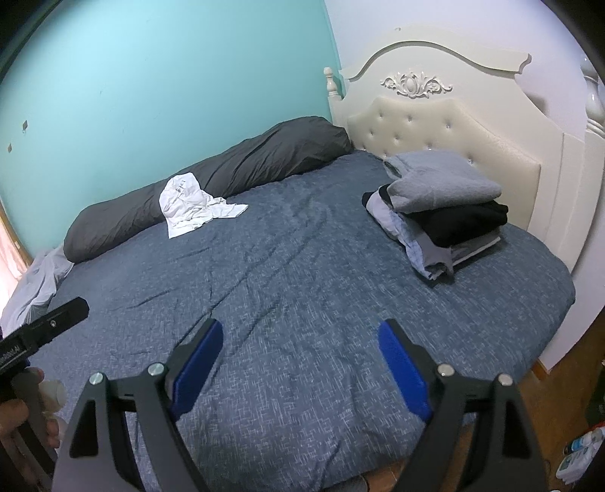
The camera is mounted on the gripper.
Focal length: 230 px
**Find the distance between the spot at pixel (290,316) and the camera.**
47.0cm

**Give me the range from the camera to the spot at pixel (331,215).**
75.8cm

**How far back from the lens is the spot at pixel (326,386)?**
32.3cm

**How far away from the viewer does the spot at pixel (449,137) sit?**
57.6cm

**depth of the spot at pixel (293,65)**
101.1cm

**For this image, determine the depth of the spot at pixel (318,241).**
66.0cm

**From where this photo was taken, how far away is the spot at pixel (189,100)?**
96.7cm

